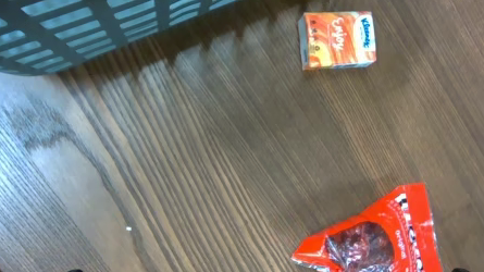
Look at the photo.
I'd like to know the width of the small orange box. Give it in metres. 0.076 m
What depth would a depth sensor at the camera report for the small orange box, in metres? 0.346 m
